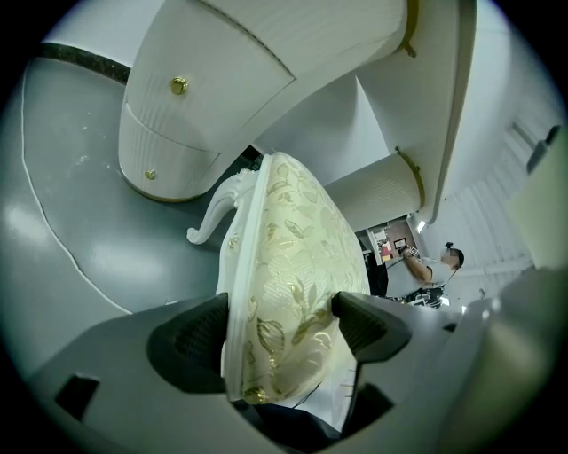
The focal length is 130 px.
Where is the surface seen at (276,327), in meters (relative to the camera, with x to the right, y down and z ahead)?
(-0.005, 0.061, 0.070)

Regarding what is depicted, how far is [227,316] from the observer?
7.7cm

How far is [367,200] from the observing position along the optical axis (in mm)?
398

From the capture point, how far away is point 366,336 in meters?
0.055

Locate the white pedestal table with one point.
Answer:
(222,81)

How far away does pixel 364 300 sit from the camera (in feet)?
0.226

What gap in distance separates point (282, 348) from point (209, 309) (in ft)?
0.171

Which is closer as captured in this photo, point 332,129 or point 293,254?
point 293,254

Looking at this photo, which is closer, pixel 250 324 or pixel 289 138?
pixel 250 324

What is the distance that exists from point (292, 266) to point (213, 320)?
6.2cm

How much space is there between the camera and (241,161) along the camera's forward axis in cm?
74.0

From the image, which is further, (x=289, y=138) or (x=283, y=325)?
(x=289, y=138)

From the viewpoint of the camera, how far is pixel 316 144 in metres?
0.738

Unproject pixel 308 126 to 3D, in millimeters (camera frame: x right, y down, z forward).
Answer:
(133, -562, 636)

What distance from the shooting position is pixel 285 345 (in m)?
0.070

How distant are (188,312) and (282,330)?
55 mm

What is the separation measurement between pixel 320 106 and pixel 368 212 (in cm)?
58.4

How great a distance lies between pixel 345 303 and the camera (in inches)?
3.07
